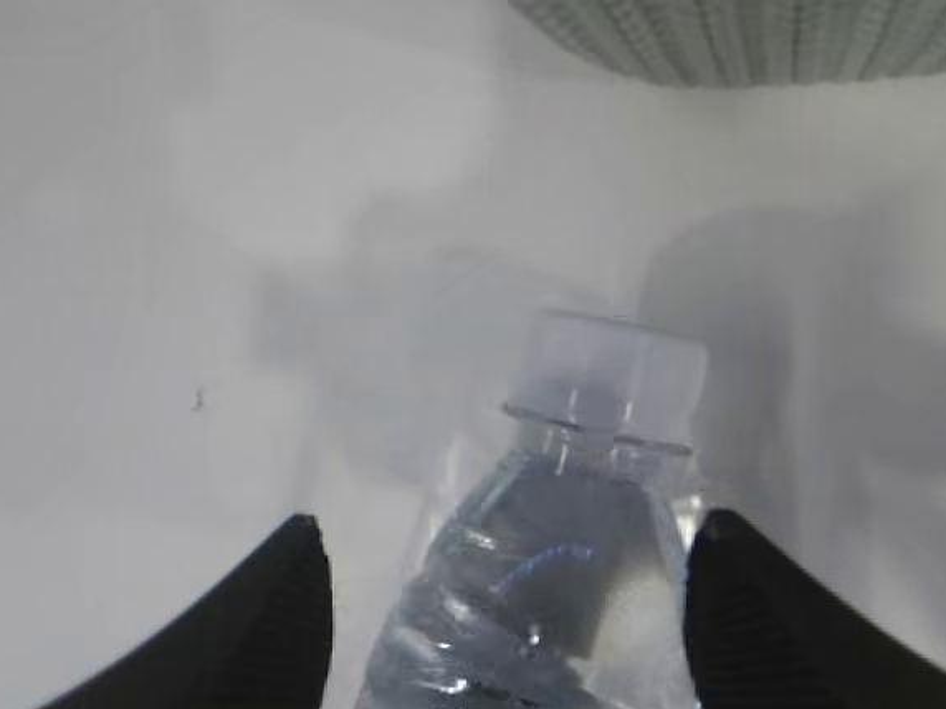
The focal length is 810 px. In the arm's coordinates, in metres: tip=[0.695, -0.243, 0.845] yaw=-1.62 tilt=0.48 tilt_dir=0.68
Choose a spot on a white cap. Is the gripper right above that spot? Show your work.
White cap: pixel (616, 379)
Where the gripper would land: (571, 475)
Gap right in the image ~ 0.008 m
Gap up in the image ~ 0.019 m
Image right, in the arm's axes = (cos(yaw), sin(yaw)) = (cos(-1.62), sin(-1.62)) = (-0.049, -0.999)
Image up, in the arm's axes = (-sin(yaw), cos(yaw)) = (0.999, -0.049)
Move = gap right * image right + gap up * image up = 0.008 * (-0.049, -0.999) + 0.019 * (0.999, -0.049) = (0.019, -0.009) m
Target = tip + move = (0.695, -0.243) + (0.019, -0.009) = (0.714, -0.252) m
Length of the move = sqrt(0.019**2 + (-0.009)**2) = 0.021 m
Lined up (within 0.02 m)? 0.021 >= 0.02, so no
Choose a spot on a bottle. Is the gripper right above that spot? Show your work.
Bottle: pixel (576, 618)
Where the gripper would land: (571, 475)
Gap right in the image ~ 0.004 m
Gap up in the image ~ -0.024 m
Image right, in the arm's axes = (cos(yaw), sin(yaw)) = (cos(-1.62), sin(-1.62)) = (-0.049, -0.999)
Image up, in the arm's axes = (-sin(yaw), cos(yaw)) = (0.999, -0.049)
Move = gap right * image right + gap up * image up = 0.004 * (-0.049, -0.999) + (-0.024) * (0.999, -0.049) = (-0.024, -0.003) m
Target = tip + move = (0.695, -0.243) + (-0.024, -0.003) = (0.671, -0.246) m
Length of the move = sqrt((-0.024)**2 + (-0.003)**2) = 0.024 m
Lined up (within 0.02 m)? 0.024 >= 0.02, so no
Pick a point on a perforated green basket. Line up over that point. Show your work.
Perforated green basket: pixel (700, 57)
Where the gripper would land: (571, 475)
Gap right in the image ~ 0.025 m
Gap up in the image ~ 0.076 m
Image right, in the arm's axes = (cos(yaw), sin(yaw)) = (cos(-1.62), sin(-1.62)) = (-0.049, -0.999)
Image up, in the arm's axes = (-sin(yaw), cos(yaw)) = (0.999, -0.049)
Move = gap right * image right + gap up * image up = 0.025 * (-0.049, -0.999) + 0.076 * (0.999, -0.049) = (0.075, -0.029) m
Target = tip + move = (0.695, -0.243) + (0.075, -0.029) = (0.770, -0.272) m
Length of the move = sqrt(0.075**2 + (-0.029)**2) = 0.080 m
Lined up before the move (within 0.02 m)? 0.080 >= 0.02, so no
